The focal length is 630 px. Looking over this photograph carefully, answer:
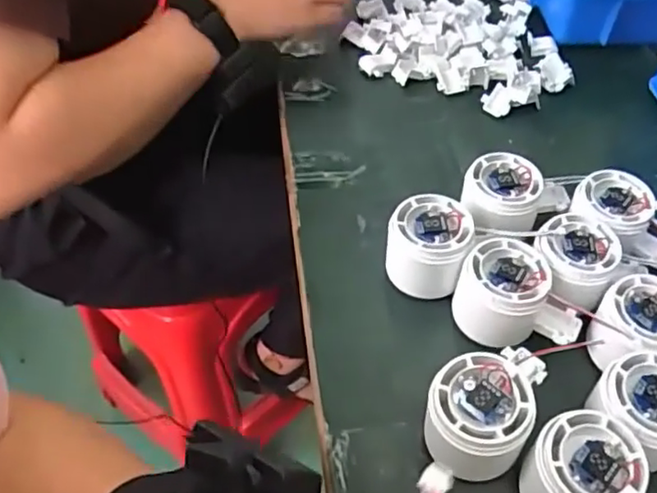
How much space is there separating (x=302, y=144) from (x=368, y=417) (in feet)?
0.854

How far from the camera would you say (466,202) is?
17.24 inches

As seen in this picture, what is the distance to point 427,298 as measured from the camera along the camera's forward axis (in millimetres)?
432

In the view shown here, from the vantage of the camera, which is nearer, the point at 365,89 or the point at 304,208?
the point at 304,208

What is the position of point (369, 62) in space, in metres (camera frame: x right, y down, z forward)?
(0.041, -0.175, 0.601)

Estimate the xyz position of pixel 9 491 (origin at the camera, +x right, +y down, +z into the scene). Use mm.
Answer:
(-140, 110, 312)

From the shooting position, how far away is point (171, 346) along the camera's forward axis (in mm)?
842

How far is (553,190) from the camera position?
18.77 inches

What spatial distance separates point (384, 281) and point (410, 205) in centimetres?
5.8

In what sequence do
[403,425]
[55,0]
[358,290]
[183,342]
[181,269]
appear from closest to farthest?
[403,425] → [358,290] → [55,0] → [181,269] → [183,342]

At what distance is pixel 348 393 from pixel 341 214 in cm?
14.5

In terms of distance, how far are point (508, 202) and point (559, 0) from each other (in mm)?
326

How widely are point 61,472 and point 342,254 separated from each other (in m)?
0.224

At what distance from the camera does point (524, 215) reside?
43.7 centimetres

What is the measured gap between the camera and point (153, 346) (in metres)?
0.855

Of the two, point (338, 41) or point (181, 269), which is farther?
point (181, 269)

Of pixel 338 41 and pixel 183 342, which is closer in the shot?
pixel 338 41

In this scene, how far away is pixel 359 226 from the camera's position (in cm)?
47.5

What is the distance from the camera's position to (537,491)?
0.335 m

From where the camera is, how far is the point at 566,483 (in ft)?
1.002

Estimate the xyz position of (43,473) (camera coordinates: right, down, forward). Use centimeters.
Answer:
(-12.4, 10.1, 30.6)

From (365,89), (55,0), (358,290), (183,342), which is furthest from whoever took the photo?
(183,342)

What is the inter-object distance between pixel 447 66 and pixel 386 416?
0.358m
